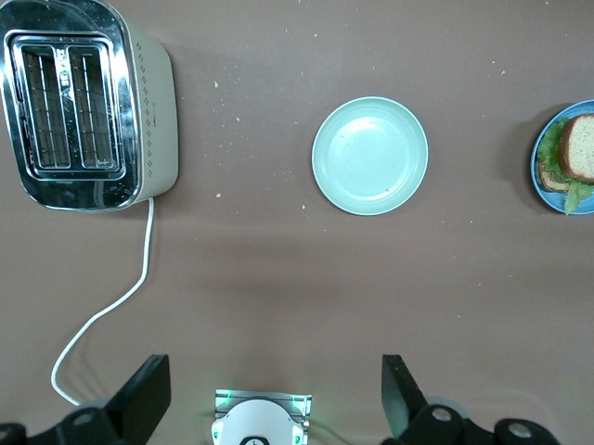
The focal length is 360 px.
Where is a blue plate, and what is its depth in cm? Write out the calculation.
Position in the image: (369, 155)
Edges: (369, 97), (369, 214)
Apparent size = 214 - 97 = 117 px
Real size: about 19.6 cm
Distance = focal length * real size / apparent size = 360 * 19.6 / 117 = 60.3 cm
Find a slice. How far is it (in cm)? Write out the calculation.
Position in the image: (576, 144)
Edges: (576, 117), (576, 178)
Apparent size = 178 - 117 = 61 px
Real size: about 9.6 cm
Distance = focal length * real size / apparent size = 360 * 9.6 / 61 = 56.7 cm
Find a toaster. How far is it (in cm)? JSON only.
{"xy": [89, 95], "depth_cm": 44.2}
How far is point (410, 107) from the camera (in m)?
0.61
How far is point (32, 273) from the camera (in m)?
0.65
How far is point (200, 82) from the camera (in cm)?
58.8
